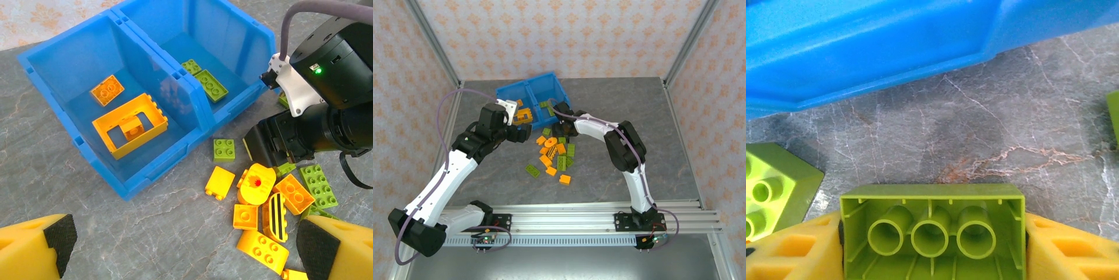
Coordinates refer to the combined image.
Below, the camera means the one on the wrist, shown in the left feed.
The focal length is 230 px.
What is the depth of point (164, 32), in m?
0.453
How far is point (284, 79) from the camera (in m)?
0.269
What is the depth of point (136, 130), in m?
0.361
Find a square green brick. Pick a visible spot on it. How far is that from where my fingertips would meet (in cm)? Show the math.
Where the fingertips would meet: at (186, 225), depth ≈ 9.4 cm
Square green brick: at (224, 149), depth ≈ 35.4 cm
Forward = object depth - fingertip depth = 35.4 - 9.4 = 26.0 cm
Right of the fingertips ≈ 6.2 cm
Down from the fingertips ≈ -2.2 cm
Total distance = √(forward² + right² + down²) = √(26.0² + 6.2² + (-2.2)²) = 26.8 cm
